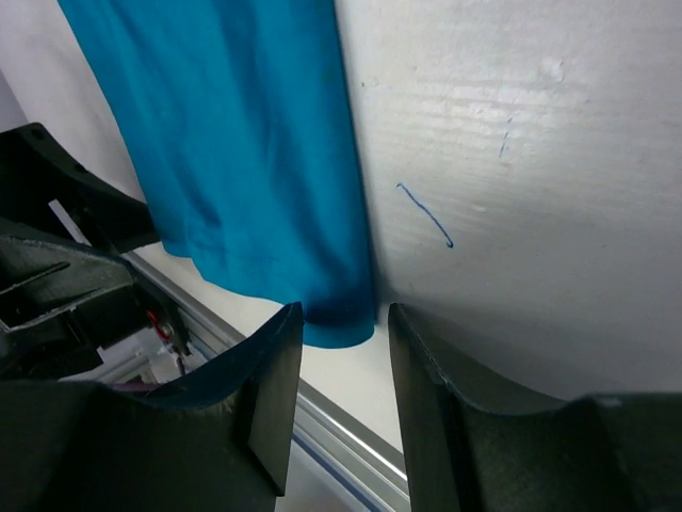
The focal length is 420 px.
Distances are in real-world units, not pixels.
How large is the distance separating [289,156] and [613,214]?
97 millimetres

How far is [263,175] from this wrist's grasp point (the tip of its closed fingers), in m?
0.059

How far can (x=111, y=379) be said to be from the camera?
761 millimetres

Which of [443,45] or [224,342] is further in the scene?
[224,342]

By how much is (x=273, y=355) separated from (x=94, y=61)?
0.732 ft

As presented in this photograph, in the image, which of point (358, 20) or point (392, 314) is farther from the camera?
point (392, 314)

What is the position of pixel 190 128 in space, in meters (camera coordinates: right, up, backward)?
(-0.071, 0.060, -0.185)

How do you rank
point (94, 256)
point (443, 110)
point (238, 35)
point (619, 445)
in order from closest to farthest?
point (619, 445)
point (443, 110)
point (238, 35)
point (94, 256)

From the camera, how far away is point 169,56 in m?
0.168

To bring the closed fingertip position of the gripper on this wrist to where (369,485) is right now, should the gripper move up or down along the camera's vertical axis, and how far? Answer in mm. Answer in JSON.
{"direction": "down", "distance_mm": 115}

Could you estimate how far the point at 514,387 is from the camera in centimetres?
7.6

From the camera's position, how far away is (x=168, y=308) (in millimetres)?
402

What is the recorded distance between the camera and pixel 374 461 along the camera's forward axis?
8.99 inches

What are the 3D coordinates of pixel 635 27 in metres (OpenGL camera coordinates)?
(0.047, 0.039, -0.069)

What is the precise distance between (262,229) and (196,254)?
0.082m

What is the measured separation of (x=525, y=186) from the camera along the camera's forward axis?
0.095 meters

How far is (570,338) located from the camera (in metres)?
0.105

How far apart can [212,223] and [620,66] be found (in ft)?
0.603

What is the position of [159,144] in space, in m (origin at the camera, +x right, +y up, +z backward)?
(-0.098, 0.061, -0.214)

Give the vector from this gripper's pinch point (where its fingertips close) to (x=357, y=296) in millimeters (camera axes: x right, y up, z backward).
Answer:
(4, 6, -2)

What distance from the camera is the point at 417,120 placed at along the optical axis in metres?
0.108

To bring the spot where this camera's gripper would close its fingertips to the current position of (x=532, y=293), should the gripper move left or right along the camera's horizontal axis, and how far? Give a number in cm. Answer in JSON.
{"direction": "right", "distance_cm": 4.8}

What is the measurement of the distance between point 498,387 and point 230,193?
14.6 cm

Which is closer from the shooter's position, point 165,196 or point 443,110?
point 443,110

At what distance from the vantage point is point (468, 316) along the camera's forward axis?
12.8 cm

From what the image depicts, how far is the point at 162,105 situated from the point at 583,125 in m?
0.181

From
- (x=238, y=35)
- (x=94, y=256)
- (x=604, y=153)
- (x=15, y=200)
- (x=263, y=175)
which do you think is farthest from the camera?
(x=15, y=200)
